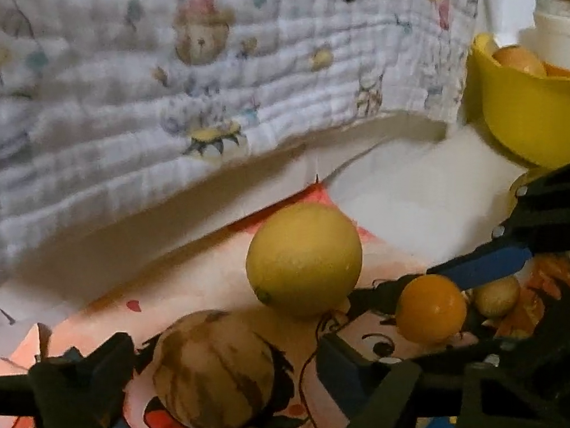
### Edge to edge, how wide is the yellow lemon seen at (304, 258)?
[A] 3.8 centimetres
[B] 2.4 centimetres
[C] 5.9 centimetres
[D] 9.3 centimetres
[C]

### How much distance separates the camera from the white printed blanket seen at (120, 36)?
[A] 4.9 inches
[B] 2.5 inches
[A]

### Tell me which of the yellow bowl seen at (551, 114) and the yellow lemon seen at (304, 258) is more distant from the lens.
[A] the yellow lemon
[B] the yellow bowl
[B]

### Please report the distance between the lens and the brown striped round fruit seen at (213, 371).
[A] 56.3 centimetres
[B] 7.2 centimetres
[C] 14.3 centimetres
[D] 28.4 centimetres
[C]

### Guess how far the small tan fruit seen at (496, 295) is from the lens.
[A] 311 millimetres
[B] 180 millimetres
[B]

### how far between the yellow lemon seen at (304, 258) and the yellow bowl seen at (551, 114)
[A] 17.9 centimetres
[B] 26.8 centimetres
[B]

